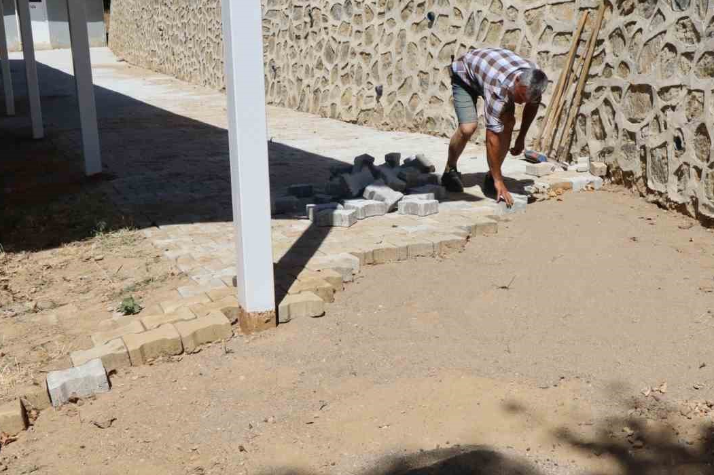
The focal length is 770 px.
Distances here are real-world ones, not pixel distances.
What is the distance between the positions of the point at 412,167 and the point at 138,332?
349cm

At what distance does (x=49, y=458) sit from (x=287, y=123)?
344 inches

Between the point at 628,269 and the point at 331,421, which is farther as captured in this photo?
the point at 628,269

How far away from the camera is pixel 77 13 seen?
276 inches

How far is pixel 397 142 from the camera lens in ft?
30.6

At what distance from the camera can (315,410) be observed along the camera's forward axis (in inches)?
128

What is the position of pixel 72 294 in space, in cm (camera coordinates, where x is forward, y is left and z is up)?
(465, 168, -34)

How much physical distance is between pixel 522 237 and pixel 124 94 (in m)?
12.6

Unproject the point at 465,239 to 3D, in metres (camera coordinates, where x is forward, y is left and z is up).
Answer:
(5.38, -0.77, -0.02)

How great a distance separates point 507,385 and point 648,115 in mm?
3795

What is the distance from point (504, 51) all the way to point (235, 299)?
3.13 meters

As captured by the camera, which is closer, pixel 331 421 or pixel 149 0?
pixel 331 421

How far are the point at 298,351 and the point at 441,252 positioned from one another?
5.48 feet

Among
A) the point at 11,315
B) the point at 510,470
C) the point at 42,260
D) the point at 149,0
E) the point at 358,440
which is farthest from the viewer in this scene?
the point at 149,0

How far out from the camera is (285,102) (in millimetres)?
13329

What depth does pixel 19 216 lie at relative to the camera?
624cm

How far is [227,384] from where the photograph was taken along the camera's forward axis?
352cm

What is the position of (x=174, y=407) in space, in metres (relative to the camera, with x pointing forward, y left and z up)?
(3.37, 0.79, -0.74)

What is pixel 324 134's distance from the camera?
10.3 m

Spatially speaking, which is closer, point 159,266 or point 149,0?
point 159,266

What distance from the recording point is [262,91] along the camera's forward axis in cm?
369

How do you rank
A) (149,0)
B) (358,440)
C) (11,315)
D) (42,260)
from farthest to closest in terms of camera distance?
(149,0) → (42,260) → (11,315) → (358,440)

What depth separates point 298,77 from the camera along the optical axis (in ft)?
42.2
